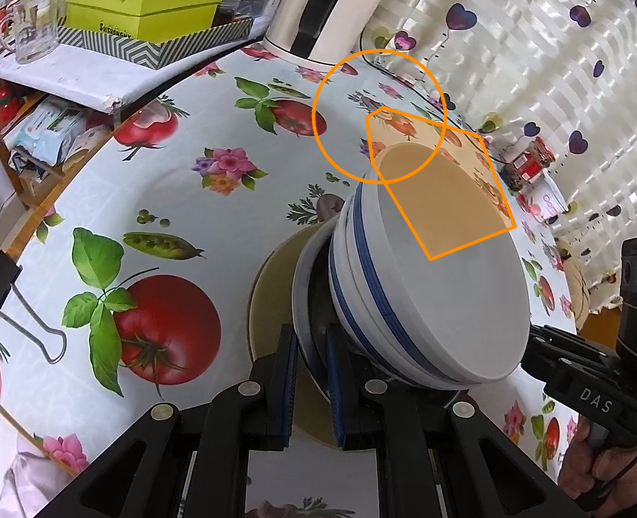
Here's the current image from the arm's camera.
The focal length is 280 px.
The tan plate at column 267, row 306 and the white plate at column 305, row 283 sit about 32 mm from each other.
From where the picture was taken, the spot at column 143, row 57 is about 228 mm away.
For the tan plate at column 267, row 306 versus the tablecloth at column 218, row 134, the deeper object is the tablecloth.
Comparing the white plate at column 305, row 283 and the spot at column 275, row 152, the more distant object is the spot at column 275, row 152.
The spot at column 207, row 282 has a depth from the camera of 170 mm.
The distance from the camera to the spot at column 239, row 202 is 205 mm.
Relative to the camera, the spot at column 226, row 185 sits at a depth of 207 mm.
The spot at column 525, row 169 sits 462 mm from the camera.
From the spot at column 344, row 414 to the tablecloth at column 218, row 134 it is 243 mm.
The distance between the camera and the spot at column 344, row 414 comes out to 70 mm.
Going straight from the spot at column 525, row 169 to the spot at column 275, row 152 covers 533 mm.
